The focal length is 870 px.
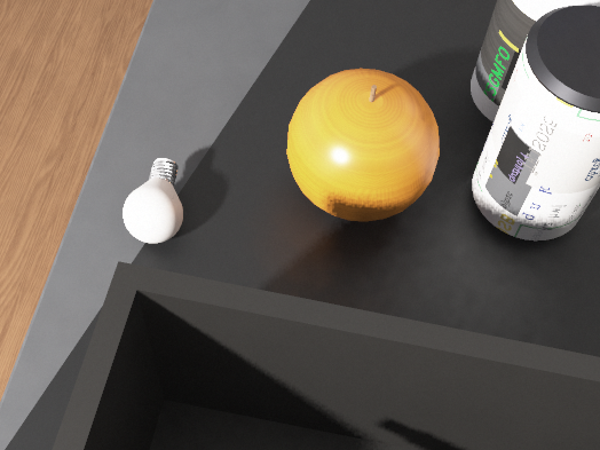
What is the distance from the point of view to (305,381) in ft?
1.213

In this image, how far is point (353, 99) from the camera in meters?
0.437

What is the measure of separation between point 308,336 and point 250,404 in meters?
0.092

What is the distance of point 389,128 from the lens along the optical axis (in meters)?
0.430

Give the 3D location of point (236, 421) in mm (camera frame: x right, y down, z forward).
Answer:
(-31, 96, 420)

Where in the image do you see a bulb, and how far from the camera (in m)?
[155,205], 0.450 m

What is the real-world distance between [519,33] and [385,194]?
4.72 inches

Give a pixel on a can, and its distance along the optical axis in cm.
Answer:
(565, 119), 39.5 cm

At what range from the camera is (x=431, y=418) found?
37.8 cm

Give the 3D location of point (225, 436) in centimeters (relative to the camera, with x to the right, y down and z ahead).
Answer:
(-3.6, 10.2, 41.6)

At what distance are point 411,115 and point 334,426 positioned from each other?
0.522 ft

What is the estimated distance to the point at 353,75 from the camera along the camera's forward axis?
45.0 cm

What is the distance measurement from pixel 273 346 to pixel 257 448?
0.091 metres

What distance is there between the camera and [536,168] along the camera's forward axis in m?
0.430

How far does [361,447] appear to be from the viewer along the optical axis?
41.6 cm

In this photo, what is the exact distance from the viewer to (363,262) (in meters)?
0.473
